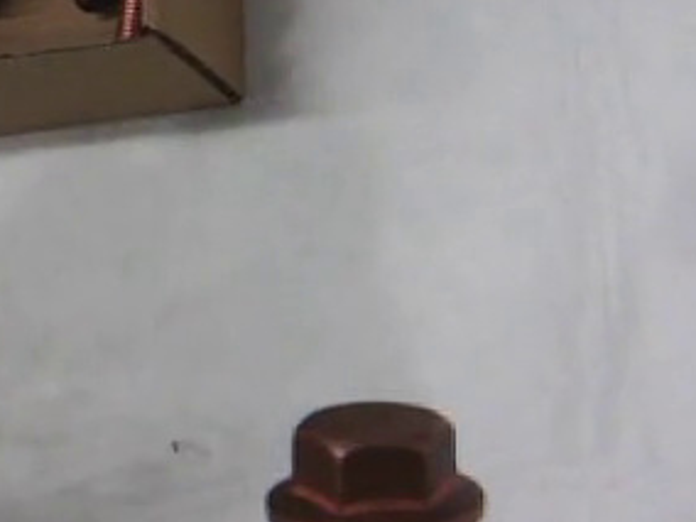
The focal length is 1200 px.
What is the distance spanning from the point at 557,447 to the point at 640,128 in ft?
0.252

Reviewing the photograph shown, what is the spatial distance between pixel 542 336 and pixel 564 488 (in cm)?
3.5

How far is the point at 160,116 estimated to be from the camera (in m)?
0.319

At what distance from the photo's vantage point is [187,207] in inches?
12.27

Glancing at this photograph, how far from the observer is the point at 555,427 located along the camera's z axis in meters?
0.275

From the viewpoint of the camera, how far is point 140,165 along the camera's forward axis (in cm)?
31.8

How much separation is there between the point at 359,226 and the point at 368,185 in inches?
0.42

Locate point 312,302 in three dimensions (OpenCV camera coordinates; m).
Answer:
(-0.009, 0.010, 0.297)

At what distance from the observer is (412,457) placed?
10.2 centimetres

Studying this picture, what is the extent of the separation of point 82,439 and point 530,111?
0.457ft

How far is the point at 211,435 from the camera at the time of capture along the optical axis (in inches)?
11.74

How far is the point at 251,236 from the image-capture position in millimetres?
305

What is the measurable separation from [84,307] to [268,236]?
53 mm

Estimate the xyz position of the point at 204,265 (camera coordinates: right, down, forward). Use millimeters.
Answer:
(-36, 1, 307)

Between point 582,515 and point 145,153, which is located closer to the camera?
point 582,515

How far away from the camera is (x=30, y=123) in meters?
0.321

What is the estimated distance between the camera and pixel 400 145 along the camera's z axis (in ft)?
0.978

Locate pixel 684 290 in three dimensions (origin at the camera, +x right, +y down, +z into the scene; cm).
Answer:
(7.6, 0.7, 27.3)

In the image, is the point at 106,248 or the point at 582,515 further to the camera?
the point at 106,248

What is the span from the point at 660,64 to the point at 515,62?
0.034 m
